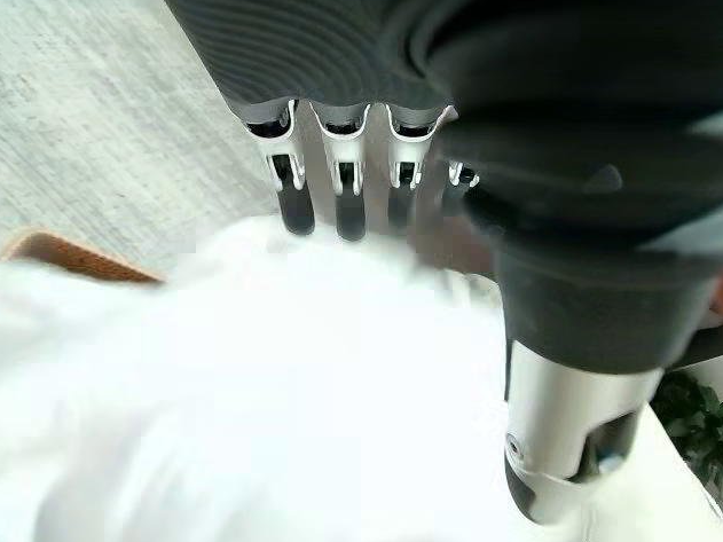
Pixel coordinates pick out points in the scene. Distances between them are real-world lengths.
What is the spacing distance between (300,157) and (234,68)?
0.071 m

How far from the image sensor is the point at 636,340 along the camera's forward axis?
0.214ft

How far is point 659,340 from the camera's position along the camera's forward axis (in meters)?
0.064

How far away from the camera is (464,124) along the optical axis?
66 millimetres

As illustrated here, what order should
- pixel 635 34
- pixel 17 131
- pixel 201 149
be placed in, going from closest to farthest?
pixel 635 34
pixel 17 131
pixel 201 149

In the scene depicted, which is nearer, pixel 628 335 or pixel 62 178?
pixel 628 335

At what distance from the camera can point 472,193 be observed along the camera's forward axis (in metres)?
0.076

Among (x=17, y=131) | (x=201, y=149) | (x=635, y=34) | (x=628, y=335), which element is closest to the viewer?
(x=635, y=34)

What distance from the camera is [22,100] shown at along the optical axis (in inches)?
21.32

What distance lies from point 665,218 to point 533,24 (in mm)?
34

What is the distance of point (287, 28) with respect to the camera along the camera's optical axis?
0.236 feet

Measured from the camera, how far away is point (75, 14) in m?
0.639

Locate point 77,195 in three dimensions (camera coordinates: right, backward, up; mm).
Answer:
(-402, -524, 106)

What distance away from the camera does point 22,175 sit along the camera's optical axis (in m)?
0.490

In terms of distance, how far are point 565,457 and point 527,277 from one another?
53mm

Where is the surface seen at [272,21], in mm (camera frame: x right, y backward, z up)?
(-17, -72, 47)

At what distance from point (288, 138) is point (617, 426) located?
0.137 metres

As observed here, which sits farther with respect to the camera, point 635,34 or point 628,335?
point 628,335

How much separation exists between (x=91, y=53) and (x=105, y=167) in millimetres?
225

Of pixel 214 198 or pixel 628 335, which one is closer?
pixel 628 335

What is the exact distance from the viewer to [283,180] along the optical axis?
0.162 meters

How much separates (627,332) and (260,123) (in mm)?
123

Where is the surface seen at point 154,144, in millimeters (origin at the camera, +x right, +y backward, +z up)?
(-340, -611, 205)
